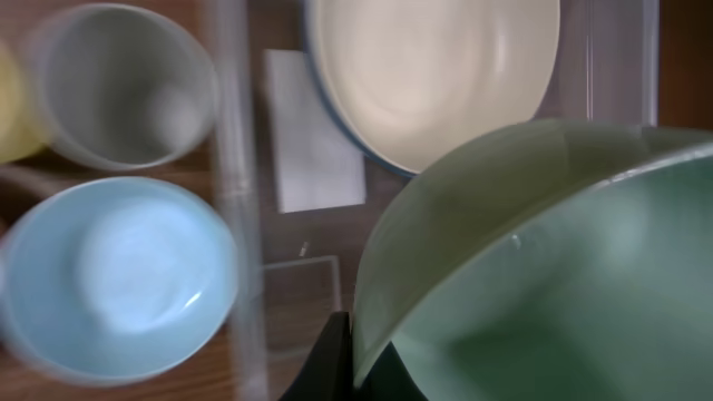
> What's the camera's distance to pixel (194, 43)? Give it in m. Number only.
0.260
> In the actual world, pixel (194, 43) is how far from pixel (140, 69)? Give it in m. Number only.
0.041
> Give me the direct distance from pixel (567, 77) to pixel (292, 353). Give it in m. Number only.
0.401
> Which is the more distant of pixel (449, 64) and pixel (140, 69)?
pixel (449, 64)
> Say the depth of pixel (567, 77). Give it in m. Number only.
0.397
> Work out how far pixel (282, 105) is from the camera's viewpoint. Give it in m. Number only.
0.283
